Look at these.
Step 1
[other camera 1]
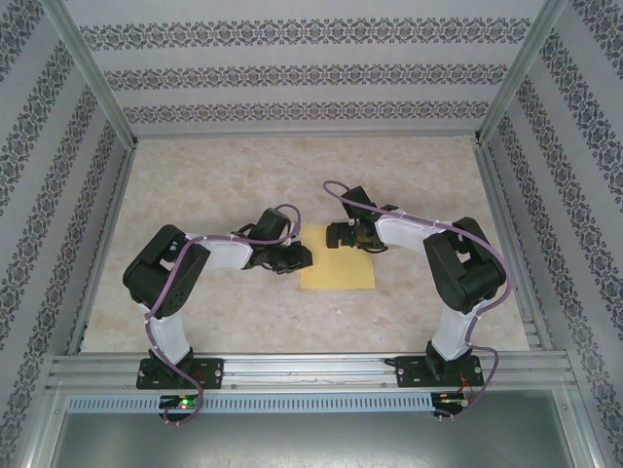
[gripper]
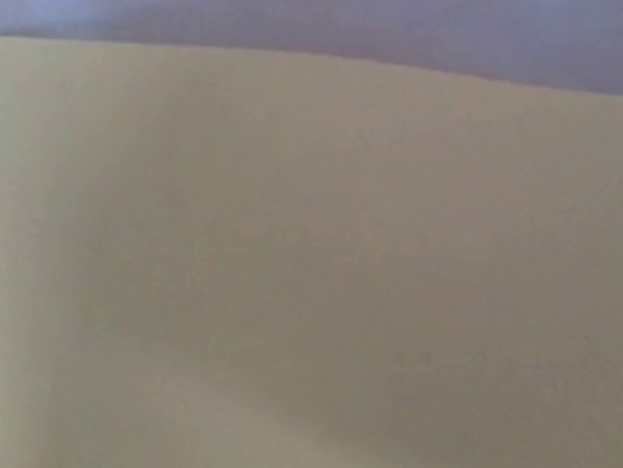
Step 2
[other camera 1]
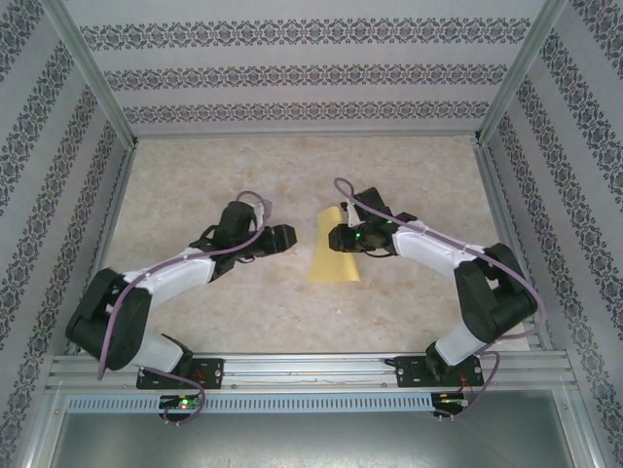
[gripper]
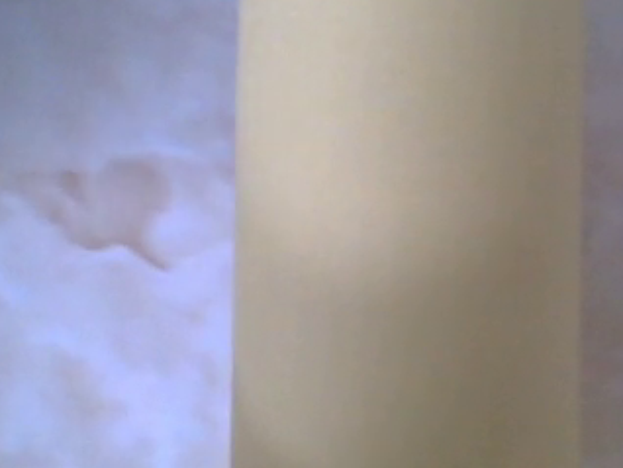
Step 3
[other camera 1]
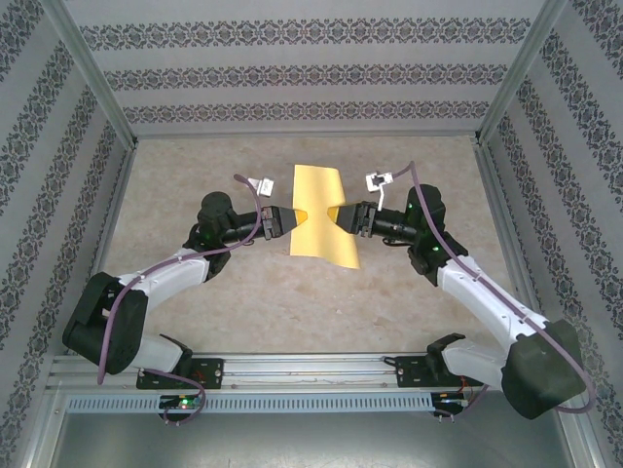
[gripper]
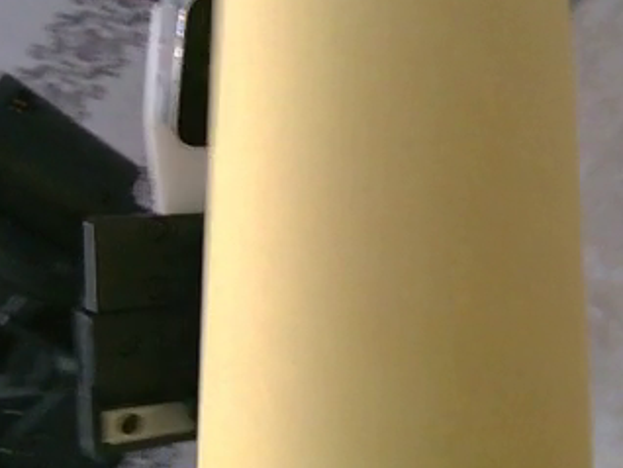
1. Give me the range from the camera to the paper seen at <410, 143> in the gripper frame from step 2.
Its depth is about 0.054 m.
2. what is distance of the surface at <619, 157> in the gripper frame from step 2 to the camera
It's 0.141 m away.
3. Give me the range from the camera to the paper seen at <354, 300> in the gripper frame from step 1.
Roughly 0.098 m from the viewpoint.
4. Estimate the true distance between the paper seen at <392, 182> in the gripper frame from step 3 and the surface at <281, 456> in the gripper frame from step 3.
About 0.028 m apart.
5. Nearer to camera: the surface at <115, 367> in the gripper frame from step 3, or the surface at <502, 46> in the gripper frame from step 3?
The surface at <502, 46> in the gripper frame from step 3, I think.
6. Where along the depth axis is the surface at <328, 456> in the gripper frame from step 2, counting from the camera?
Estimated at 0.055 m.
